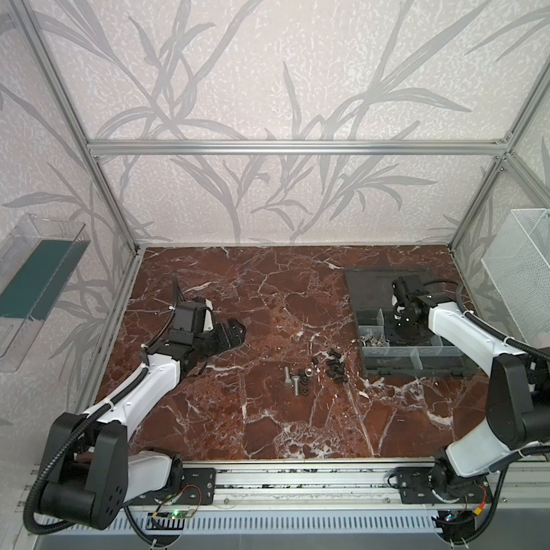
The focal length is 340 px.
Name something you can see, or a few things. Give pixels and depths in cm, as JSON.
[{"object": "aluminium base rail", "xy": [275, 481], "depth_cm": 77.4}, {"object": "pile of screws and nuts", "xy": [300, 386], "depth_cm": 89.4}, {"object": "silver wing nut in box", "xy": [370, 339], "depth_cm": 96.4}, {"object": "black socket screw", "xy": [336, 366], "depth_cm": 93.2}]
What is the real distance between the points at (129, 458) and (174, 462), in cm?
24.8
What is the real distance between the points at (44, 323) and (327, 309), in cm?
73.0
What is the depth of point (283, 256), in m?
1.211
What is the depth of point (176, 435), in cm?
82.8
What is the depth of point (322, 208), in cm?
116.4
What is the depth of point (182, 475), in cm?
69.7
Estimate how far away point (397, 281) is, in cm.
78.3
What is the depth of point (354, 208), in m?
1.165
